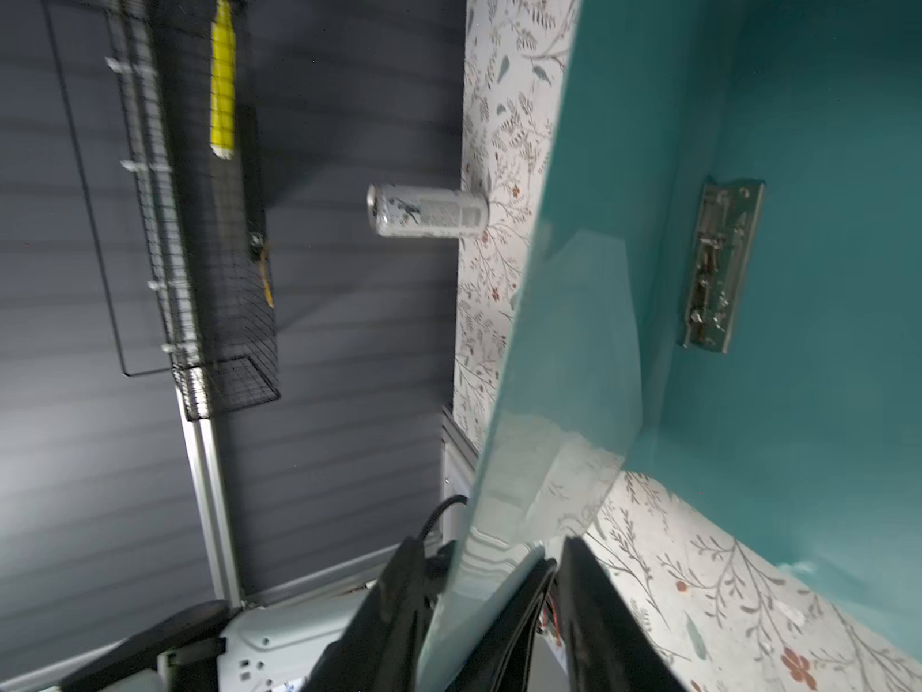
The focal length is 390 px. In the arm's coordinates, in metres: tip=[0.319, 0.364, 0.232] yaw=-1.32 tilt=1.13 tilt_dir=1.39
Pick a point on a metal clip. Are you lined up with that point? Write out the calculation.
Metal clip: pixel (722, 264)
Going straight down, the gripper lands at: (867, 427)
Error right in the picture ≈ -0.072 m
Error up in the picture ≈ 0.080 m
Picture right, in the arm's axes = (cos(yaw), sin(yaw)) = (cos(-1.32), sin(-1.32)) = (0.248, -0.969)
Picture up, in the arm's axes = (-sin(yaw), cos(yaw)) = (0.969, 0.248)
Move = error right × picture right + error up × picture up = -0.072 × (0.248, -0.969) + 0.080 × (0.969, 0.248) = (0.060, 0.090) m
New position = tip + move = (0.319, 0.364) + (0.060, 0.090) = (0.379, 0.454) m
Distance to move = √(0.060² + 0.090²) = 0.108 m
Lined up (within 0.02 m)? 0.108 ≥ 0.02, so no
